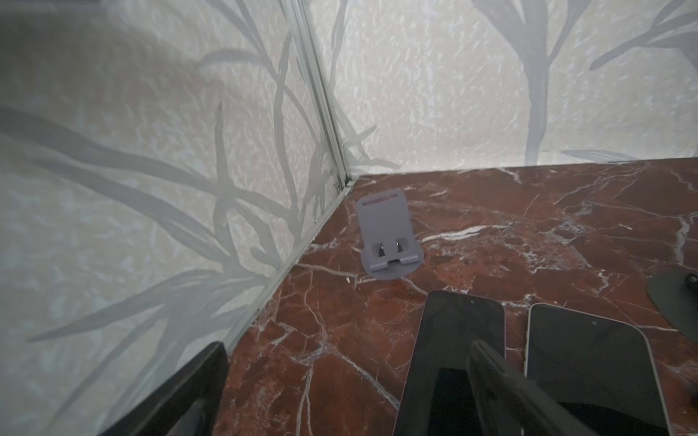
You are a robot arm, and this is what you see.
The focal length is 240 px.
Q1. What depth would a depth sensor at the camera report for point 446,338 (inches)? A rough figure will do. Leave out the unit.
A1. 9

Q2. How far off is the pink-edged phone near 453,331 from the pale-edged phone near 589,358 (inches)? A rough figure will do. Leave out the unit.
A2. 4

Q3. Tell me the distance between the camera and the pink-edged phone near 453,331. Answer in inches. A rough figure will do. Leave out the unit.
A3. 9

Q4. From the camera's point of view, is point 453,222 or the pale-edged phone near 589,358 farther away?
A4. point 453,222

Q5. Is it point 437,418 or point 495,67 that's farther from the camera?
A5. point 495,67

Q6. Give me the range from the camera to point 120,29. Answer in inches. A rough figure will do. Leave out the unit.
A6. 10

